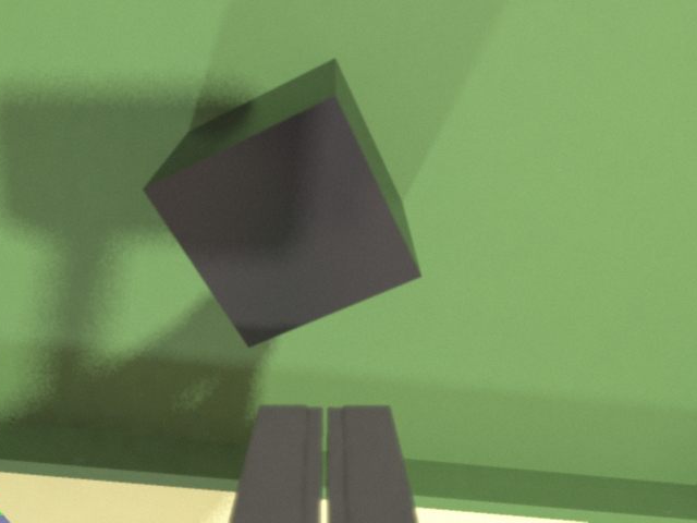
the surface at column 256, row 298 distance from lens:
13.0 centimetres.
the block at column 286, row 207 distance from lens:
12.1 centimetres.
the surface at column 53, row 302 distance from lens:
17.9 centimetres.
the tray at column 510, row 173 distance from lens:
16.3 centimetres.
